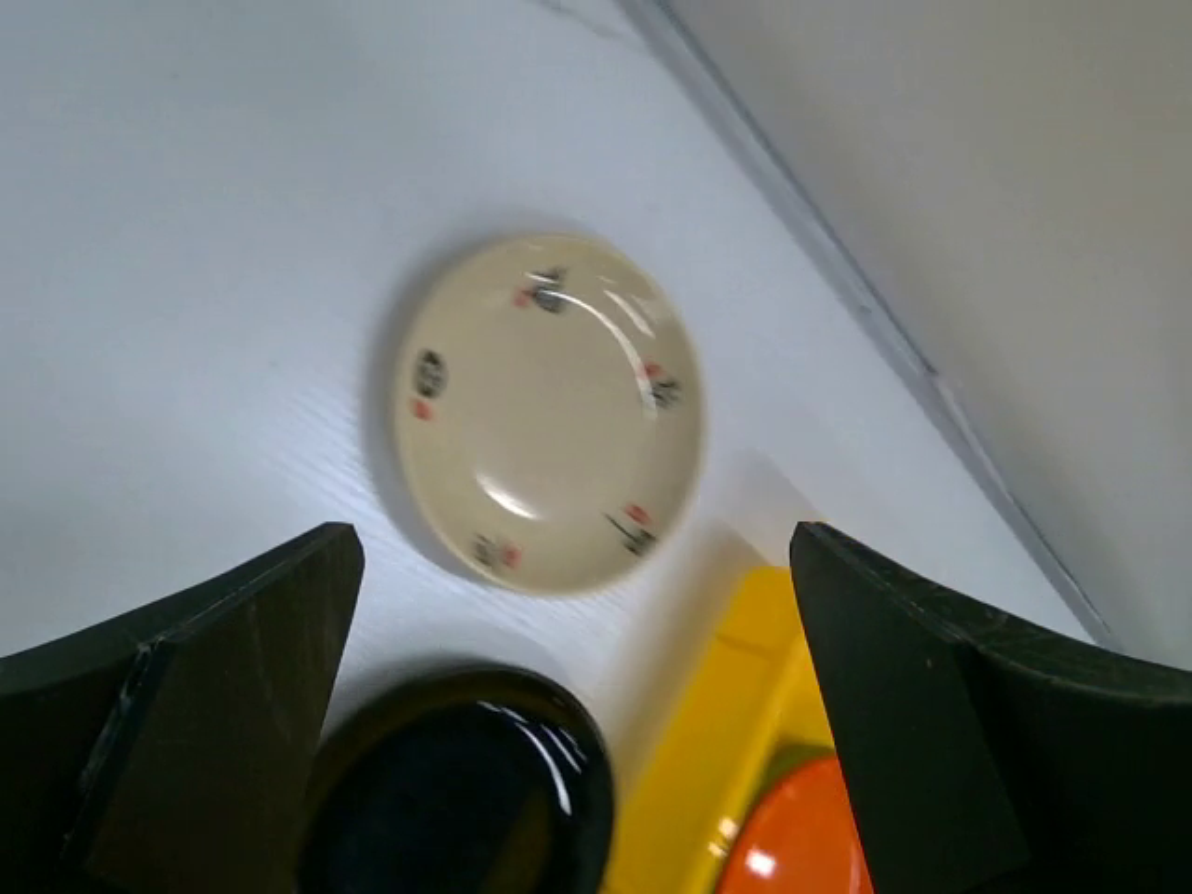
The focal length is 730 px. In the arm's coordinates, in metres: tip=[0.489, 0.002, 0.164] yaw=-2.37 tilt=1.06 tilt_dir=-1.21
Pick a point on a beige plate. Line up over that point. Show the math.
Beige plate: at (548, 401)
Where the gripper would land: (354, 515)
Gap right in the image ~ 0.081 m
Gap up in the image ~ 0.047 m
Image right, in the arm's axes = (cos(yaw), sin(yaw)) = (cos(-2.37), sin(-2.37)) = (-0.717, -0.697)
Image up, in the arm's axes = (-sin(yaw), cos(yaw)) = (0.697, -0.717)
Move = gap right * image right + gap up * image up = 0.081 * (-0.717, -0.697) + 0.047 * (0.697, -0.717) = (-0.025, -0.090) m
New position = tip + move = (0.489, 0.002) + (-0.025, -0.090) = (0.464, -0.088) m
Distance to move = sqrt((-0.025)**2 + (-0.090)**2) = 0.093 m
Lined up to begin with (within 0.02 m)? 0.093 >= 0.02, so no
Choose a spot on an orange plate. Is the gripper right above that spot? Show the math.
Orange plate: at (796, 846)
Where the gripper would land: (354, 515)
Gap right in the image ~ 0.223 m
Gap up in the image ~ -0.178 m
Image right, in the arm's axes = (cos(yaw), sin(yaw)) = (cos(-2.37), sin(-2.37)) = (-0.717, -0.697)
Image up, in the arm's axes = (-sin(yaw), cos(yaw)) = (0.697, -0.717)
Move = gap right * image right + gap up * image up = 0.223 * (-0.717, -0.697) + (-0.178) * (0.697, -0.717) = (-0.284, -0.028) m
New position = tip + move = (0.489, 0.002) + (-0.284, -0.028) = (0.205, -0.026) m
Distance to move = sqrt((-0.284)**2 + (-0.028)**2) = 0.285 m
Lined up (within 0.02 m)? 0.285 >= 0.02, so no
